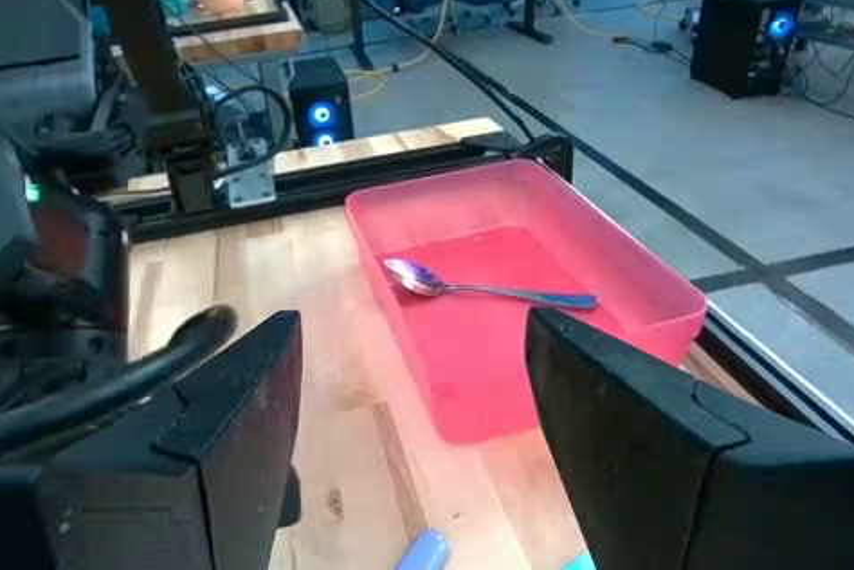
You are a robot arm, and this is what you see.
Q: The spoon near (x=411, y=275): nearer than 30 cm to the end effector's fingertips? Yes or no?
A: no
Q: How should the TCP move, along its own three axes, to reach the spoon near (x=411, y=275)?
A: right 1.9 cm, down 14.6 cm and forward 36.9 cm
